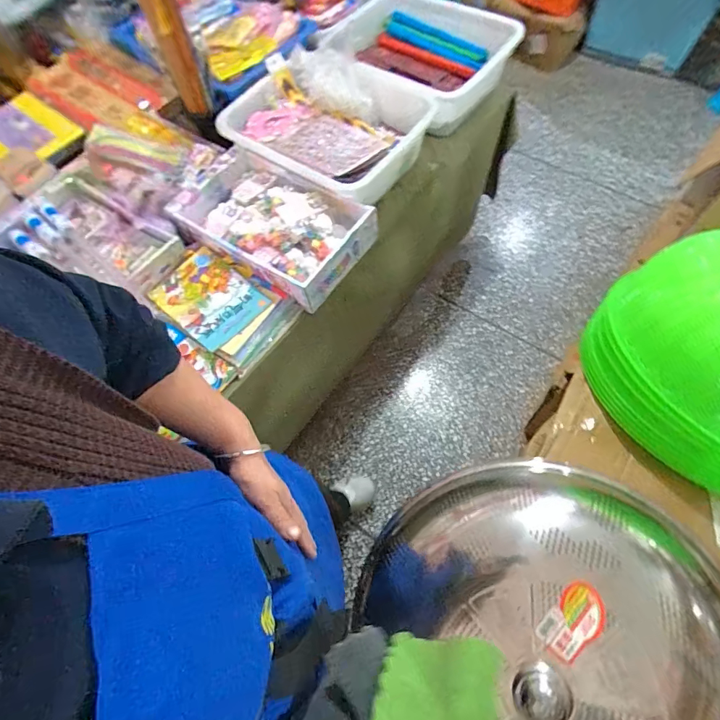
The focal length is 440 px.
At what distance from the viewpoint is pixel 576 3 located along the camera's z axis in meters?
2.069

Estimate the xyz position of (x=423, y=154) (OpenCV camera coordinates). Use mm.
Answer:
(162, -514, 1141)

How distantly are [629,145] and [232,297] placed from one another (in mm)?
1872

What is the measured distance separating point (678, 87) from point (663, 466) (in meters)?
2.285

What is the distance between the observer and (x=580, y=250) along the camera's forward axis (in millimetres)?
1654

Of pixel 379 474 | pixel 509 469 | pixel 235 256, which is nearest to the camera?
pixel 509 469

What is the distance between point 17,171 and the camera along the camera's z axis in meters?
1.229

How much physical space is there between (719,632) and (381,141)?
1.151 meters

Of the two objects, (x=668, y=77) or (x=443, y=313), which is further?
(x=668, y=77)

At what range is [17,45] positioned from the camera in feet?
5.848

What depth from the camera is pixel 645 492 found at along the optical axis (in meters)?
0.732

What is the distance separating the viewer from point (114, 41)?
4.695ft

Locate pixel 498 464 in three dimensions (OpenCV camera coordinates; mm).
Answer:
(251, 191, 770)

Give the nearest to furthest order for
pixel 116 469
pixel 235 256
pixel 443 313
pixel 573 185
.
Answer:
pixel 116 469 < pixel 235 256 < pixel 443 313 < pixel 573 185

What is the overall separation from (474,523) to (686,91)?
2490mm

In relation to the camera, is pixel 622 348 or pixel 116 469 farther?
pixel 622 348

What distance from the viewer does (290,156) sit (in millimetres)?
1060

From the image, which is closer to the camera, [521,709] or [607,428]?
[521,709]

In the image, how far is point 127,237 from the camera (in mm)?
1045

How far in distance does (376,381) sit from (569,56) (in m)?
1.949

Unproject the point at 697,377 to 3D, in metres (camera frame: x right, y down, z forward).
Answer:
(0.523, 0.028, 0.663)

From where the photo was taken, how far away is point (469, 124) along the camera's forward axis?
1.184 meters

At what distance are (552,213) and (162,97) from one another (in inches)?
55.63
